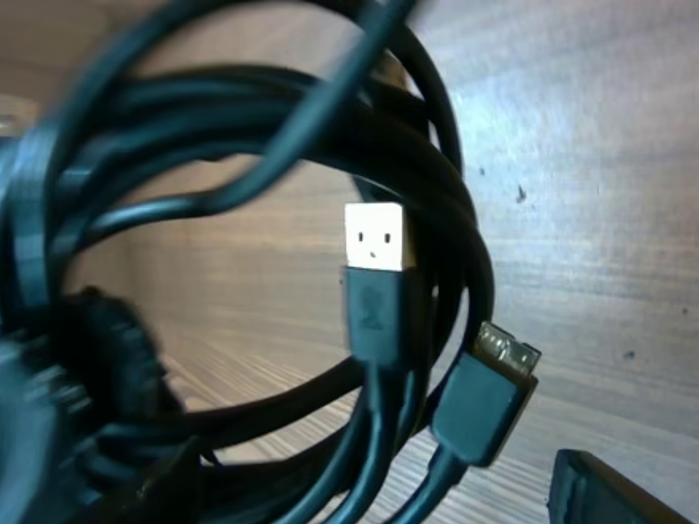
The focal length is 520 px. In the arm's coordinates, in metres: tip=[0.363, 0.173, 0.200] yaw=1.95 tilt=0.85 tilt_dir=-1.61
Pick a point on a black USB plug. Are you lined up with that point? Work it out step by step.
Black USB plug: pixel (493, 381)
Going straight down, the gripper lands at: (456, 440)
Gap right in the image ~ 0.008 m
Gap up in the image ~ 0.014 m
Image right, in the arm's axes = (cos(yaw), sin(yaw)) = (cos(1.95), sin(1.95)) = (-0.370, 0.929)
Image up, in the arm's axes = (-sin(yaw), cos(yaw)) = (-0.929, -0.370)
Move = gap right * image right + gap up * image up = 0.008 * (-0.370, 0.929) + 0.014 * (-0.929, -0.370) = (-0.016, 0.002) m
Target = tip + move = (0.363, 0.173) + (-0.016, 0.002) = (0.347, 0.175) m
Length of the move = sqrt((-0.016)**2 + 0.002**2) = 0.016 m
Lined up (within 0.02 m)? 0.016 < 0.02, so yes
